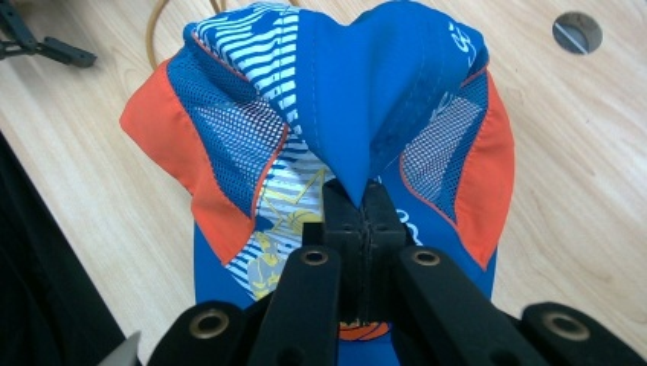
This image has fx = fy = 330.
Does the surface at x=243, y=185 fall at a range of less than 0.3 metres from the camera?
Yes.
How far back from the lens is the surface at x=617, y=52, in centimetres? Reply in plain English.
The camera sees the surface at x=617, y=52 at a depth of 33.1 centimetres.
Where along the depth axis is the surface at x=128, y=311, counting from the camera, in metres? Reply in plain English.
The surface at x=128, y=311 has a depth from the camera of 0.276 metres.
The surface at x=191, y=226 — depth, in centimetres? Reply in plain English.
Along the camera's viewing axis, the surface at x=191, y=226 is 29.2 centimetres out.
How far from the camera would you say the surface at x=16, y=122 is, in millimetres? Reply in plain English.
The camera sees the surface at x=16, y=122 at a depth of 312 millimetres.
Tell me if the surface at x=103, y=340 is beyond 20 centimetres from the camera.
Yes.
